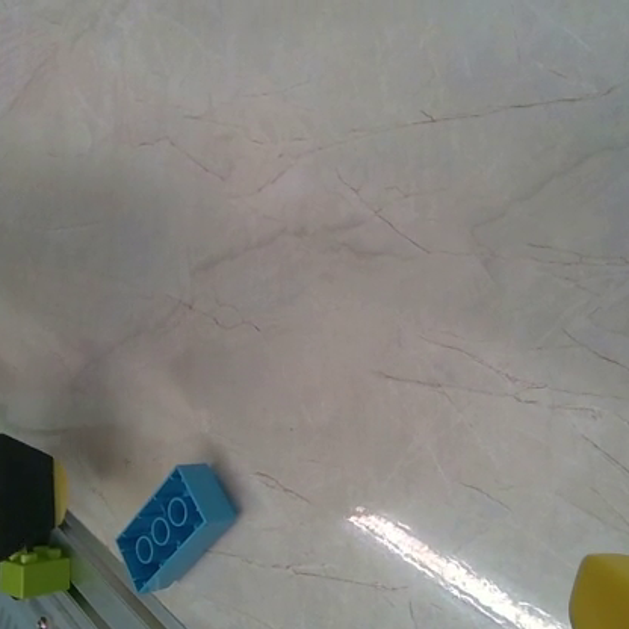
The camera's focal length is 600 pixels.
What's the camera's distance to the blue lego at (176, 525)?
Approx. 0.274 meters
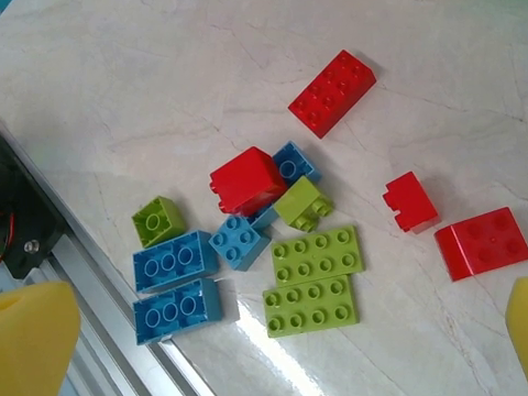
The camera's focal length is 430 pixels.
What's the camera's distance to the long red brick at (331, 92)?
Approx. 0.329 meters
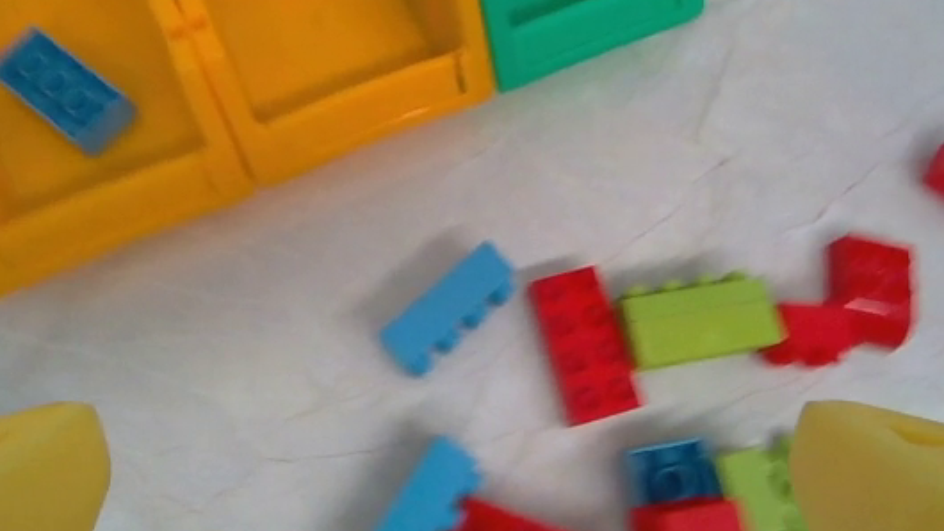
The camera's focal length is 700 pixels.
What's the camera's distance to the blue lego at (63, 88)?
Approx. 0.330 meters
